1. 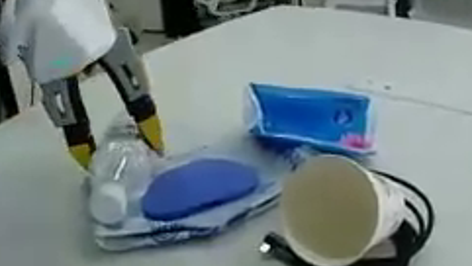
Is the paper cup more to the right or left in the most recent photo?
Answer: right
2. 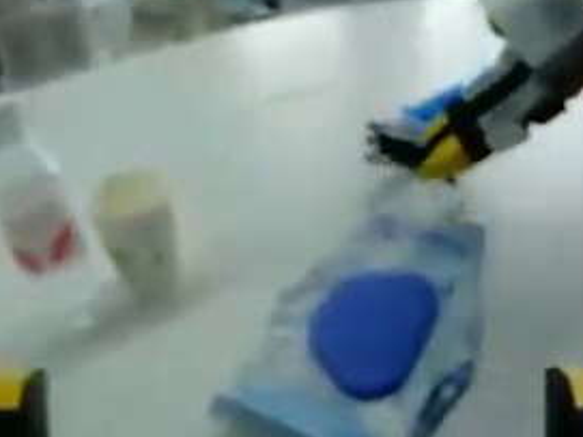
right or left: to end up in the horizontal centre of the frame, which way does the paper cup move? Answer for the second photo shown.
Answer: right
